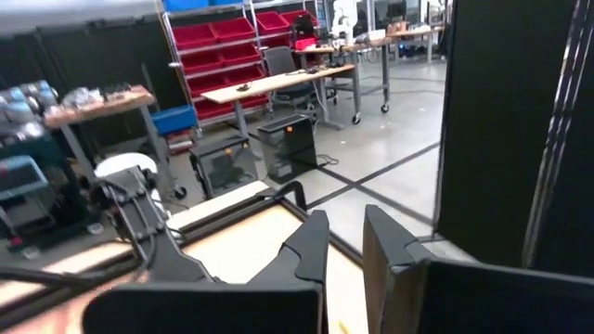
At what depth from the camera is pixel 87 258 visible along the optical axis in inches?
30.31

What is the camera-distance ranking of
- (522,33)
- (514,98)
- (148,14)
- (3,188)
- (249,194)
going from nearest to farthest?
1. (249,194)
2. (522,33)
3. (514,98)
4. (3,188)
5. (148,14)

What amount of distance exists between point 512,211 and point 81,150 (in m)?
2.925

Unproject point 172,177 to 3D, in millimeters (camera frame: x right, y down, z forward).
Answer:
(-1191, 85, 2833)

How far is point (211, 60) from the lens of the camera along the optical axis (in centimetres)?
422.4

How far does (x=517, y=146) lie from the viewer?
1.191 meters

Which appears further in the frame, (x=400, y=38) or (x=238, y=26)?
(x=238, y=26)

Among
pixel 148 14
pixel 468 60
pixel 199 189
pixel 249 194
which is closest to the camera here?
pixel 249 194

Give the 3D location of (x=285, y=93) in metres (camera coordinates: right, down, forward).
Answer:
(-0.171, -1.013, 4.036)

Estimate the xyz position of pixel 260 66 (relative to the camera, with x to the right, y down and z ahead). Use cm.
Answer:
(-57.5, -155.9, 456.6)

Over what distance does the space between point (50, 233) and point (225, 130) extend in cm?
224.4

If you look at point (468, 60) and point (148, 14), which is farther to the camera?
point (148, 14)

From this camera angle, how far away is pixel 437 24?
476.7 centimetres

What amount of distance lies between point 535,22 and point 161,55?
4070mm

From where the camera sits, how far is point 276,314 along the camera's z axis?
39 millimetres

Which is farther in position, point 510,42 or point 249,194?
point 510,42

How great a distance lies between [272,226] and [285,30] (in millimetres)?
4588

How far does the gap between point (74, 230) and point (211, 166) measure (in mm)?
1272

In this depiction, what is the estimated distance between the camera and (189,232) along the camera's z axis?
2.628 ft

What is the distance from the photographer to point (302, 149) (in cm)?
284.0

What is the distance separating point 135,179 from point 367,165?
2.578 m

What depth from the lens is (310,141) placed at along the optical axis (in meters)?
2.869

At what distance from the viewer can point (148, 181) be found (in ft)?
1.406
